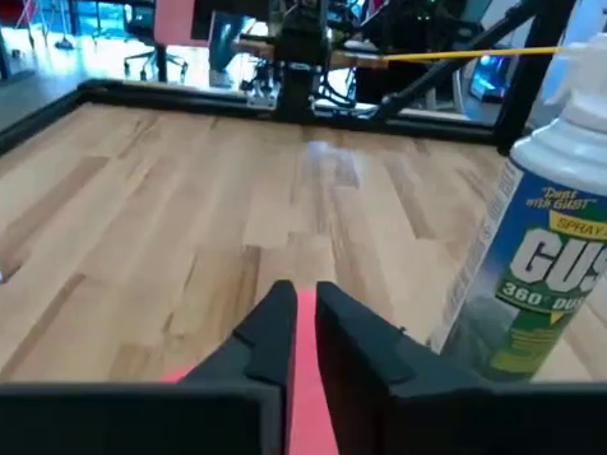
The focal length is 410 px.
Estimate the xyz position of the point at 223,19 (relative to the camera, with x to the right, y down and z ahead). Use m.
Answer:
(-0.082, -0.212, 0.416)

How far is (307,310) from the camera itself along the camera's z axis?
10.2cm

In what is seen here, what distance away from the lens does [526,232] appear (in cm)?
21.9

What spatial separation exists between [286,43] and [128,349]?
0.534 meters

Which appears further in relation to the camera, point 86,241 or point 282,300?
point 86,241

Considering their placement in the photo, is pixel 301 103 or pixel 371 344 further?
pixel 301 103

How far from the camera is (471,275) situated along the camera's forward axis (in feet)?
0.837

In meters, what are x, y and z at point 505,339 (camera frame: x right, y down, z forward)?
(0.116, 0.065, 0.246)

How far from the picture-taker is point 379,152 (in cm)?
64.6

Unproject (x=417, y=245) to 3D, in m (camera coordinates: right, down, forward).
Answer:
(0.115, 0.018, 0.430)

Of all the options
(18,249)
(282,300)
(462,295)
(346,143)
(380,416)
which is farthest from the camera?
(346,143)

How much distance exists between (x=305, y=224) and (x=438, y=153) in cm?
33.3

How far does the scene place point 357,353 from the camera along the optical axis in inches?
2.70

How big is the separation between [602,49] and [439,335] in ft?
0.627

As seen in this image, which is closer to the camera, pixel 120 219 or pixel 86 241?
pixel 86 241

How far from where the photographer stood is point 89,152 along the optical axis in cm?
52.3

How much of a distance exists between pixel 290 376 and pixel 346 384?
16 mm

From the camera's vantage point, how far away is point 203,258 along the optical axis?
1.193 feet

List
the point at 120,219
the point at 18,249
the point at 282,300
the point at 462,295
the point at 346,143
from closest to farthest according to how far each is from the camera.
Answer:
the point at 282,300 → the point at 462,295 → the point at 18,249 → the point at 120,219 → the point at 346,143

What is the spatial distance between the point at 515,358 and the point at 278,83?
596 mm

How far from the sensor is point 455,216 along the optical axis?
1.628 ft

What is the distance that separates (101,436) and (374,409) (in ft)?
0.136

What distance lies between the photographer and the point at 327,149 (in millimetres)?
626
